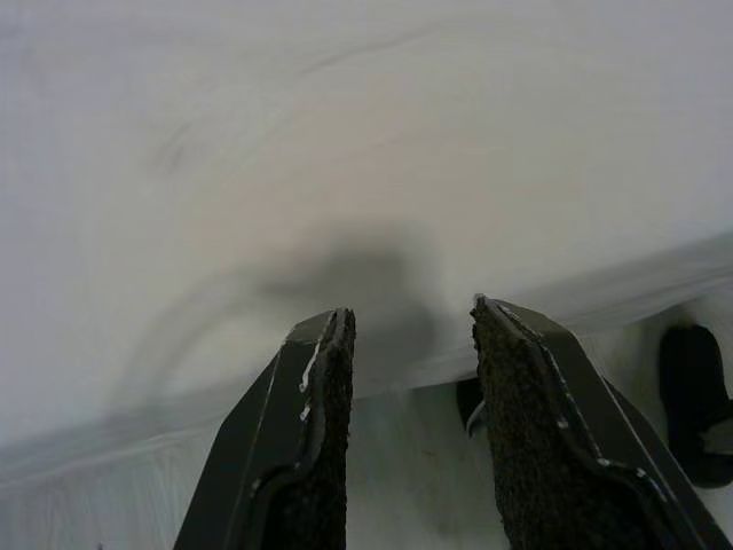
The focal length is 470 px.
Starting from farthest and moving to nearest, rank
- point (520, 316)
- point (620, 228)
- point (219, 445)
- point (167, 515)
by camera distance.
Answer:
point (167, 515) > point (620, 228) > point (520, 316) > point (219, 445)

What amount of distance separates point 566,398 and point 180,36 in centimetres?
21.5

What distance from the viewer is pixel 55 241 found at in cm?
20.4

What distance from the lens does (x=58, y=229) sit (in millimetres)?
204

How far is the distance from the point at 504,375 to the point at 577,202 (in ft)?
0.388

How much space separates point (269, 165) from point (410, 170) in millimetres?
58

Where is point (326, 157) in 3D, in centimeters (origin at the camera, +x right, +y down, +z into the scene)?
(-1.7, -4.8, 19.1)

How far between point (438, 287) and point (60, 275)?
0.161 meters

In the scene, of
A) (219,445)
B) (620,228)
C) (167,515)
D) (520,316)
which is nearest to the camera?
(219,445)

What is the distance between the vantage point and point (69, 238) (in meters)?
0.203

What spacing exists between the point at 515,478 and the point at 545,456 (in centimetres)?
1.3

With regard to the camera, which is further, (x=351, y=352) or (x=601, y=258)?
(x=601, y=258)

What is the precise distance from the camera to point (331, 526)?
7.2cm

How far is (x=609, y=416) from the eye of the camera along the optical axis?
0.063 meters

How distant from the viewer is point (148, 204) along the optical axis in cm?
19.9

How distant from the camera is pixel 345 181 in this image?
189 mm

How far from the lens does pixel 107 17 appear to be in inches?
8.28

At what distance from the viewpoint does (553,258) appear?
0.180 metres

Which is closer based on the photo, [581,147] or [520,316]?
[520,316]

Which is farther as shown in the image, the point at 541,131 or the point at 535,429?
the point at 541,131

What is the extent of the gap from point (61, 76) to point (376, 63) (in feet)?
0.472

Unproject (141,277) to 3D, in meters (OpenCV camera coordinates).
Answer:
(-0.095, 0.001, 0.196)

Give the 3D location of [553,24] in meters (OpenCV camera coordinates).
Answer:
(0.073, -0.099, 0.182)
